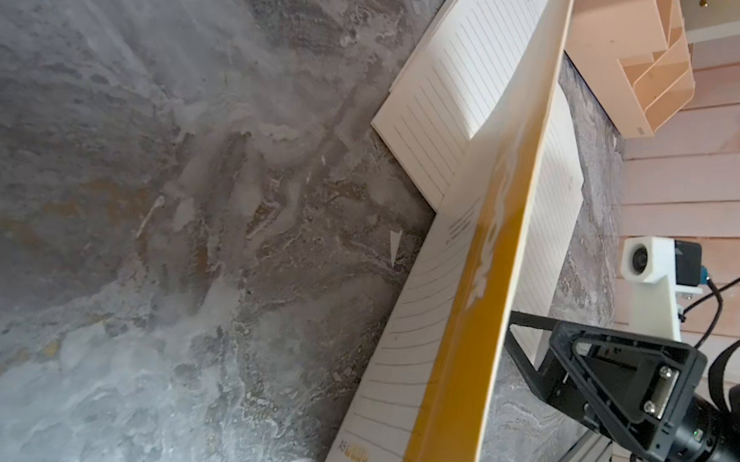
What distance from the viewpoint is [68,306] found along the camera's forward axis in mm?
142

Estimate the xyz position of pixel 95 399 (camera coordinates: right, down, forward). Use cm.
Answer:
(-8.1, 4.9, 14.6)

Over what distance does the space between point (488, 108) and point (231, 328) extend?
0.209 metres

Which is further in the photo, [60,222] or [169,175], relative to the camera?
[169,175]

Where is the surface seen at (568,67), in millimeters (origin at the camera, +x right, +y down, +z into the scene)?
(208, -159, 432)

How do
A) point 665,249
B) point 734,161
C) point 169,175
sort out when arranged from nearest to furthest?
point 169,175 < point 665,249 < point 734,161

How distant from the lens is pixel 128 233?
0.153 metres

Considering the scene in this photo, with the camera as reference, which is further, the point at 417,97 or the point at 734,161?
the point at 734,161

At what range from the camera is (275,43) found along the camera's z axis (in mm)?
190

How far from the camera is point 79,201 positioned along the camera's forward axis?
145mm

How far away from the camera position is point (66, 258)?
5.59 inches

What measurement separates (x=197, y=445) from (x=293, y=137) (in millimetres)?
118

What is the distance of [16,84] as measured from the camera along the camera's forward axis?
0.136 metres

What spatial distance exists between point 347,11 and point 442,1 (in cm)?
8.4

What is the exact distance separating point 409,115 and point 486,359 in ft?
0.583

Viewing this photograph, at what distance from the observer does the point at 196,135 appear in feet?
0.550

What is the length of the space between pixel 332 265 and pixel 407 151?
0.252 feet

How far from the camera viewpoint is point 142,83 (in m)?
0.157

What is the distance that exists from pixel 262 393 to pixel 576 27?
376mm

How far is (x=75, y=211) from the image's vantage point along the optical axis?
0.472 ft

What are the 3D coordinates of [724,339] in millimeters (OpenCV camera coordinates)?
(514, 145, 530)

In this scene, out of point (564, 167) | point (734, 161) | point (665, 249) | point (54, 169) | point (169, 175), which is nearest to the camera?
point (54, 169)

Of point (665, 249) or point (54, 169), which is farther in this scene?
point (665, 249)
